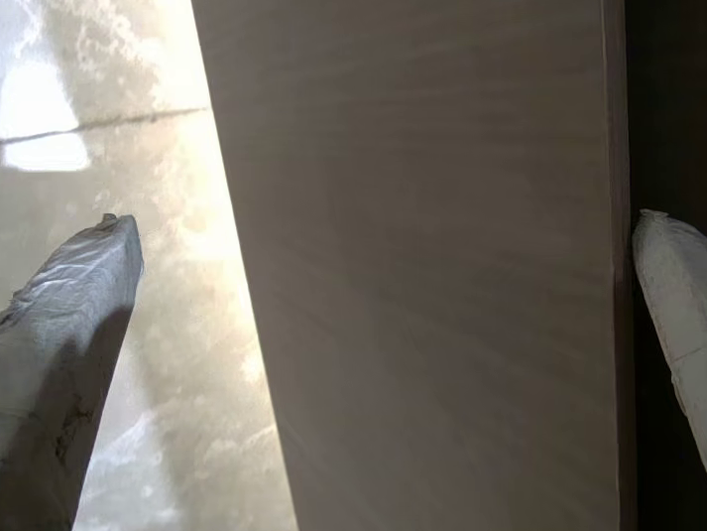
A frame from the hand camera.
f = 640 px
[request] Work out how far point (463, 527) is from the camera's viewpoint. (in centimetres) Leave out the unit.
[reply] 18.9
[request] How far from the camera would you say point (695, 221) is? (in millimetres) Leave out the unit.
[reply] 126
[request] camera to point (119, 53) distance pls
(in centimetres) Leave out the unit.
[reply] 49.6
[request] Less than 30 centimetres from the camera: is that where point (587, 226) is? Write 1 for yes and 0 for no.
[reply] 1
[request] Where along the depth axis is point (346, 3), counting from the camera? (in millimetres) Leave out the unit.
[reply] 170
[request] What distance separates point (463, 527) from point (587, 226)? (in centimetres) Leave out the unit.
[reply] 10.6
